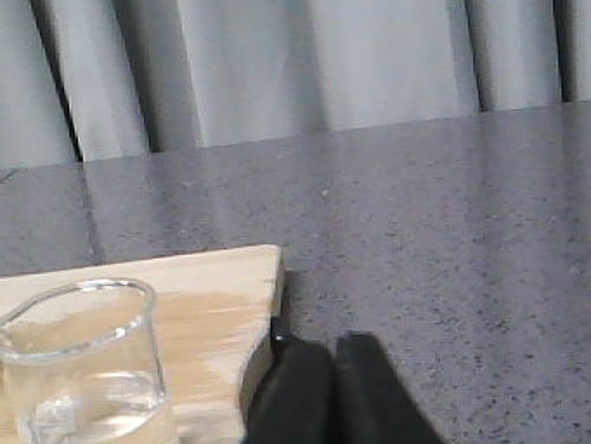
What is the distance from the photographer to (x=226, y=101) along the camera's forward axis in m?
0.742

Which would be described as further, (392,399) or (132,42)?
(132,42)

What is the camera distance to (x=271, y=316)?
1.243 feet

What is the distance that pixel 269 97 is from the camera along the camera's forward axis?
744 millimetres

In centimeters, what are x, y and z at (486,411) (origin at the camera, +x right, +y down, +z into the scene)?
(7.0, 6.9, 31.2)

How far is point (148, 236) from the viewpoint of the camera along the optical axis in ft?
1.825

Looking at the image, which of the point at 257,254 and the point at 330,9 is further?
the point at 330,9

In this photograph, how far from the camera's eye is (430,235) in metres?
0.481

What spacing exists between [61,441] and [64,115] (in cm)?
56.9

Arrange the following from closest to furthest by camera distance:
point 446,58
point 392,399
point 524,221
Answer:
point 392,399 → point 524,221 → point 446,58

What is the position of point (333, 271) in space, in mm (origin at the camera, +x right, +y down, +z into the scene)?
(20, 26, 455)

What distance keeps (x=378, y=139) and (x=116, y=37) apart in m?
0.245

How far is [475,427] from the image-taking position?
304 mm

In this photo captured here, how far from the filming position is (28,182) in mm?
727

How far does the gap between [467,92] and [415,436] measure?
2.180 feet

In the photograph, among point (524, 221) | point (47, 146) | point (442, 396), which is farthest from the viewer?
point (47, 146)

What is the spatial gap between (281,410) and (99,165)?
2.213 feet

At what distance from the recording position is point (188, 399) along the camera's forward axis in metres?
0.322

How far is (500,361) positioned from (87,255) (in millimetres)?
290

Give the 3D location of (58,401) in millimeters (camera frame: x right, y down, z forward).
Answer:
(-67, 50, 249)

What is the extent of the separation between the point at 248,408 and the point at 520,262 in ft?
0.555

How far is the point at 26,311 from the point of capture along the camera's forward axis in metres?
0.274

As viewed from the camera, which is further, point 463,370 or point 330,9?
point 330,9
